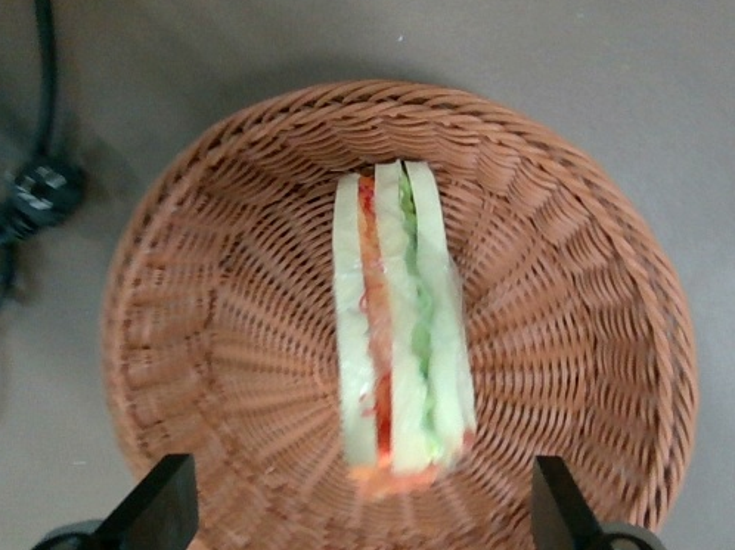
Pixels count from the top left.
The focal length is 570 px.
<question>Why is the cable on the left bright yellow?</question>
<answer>The cable on the left is actually black, not yellow.</answer>
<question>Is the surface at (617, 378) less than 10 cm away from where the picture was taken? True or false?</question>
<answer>False</answer>
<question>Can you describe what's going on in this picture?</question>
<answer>A round woven brown basket sits on a plain grey surface with a wrapped sandwich lying inside it. Two dark gripper fingers reach in from the bottom edge, and a black cable with a round black part is visible on the left.</answer>
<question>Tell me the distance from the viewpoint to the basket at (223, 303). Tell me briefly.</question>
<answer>It's about 33.2 cm away.</answer>
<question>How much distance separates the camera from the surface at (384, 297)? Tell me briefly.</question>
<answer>Depth: 23.8 cm.</answer>
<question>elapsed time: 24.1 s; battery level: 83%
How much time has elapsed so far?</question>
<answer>So far, 24.1 seconds have elapsed.</answer>
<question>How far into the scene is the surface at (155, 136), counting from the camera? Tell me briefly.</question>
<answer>Approximately 33.5 cm.</answer>
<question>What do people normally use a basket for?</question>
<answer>A basket is normally used for holding or carrying things.</answer>
